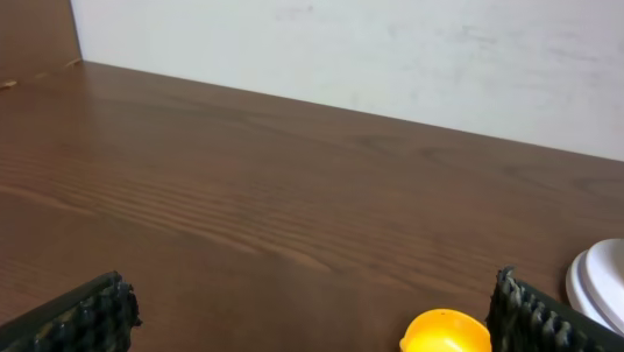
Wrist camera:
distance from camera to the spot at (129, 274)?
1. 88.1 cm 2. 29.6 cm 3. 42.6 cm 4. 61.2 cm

2

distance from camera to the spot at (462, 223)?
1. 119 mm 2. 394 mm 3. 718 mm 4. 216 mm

2

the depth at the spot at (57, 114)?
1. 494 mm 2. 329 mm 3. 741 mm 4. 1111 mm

1

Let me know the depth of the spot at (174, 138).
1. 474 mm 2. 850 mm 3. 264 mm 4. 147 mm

1

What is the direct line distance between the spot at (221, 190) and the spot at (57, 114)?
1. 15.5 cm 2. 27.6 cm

2

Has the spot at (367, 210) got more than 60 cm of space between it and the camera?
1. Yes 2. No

2

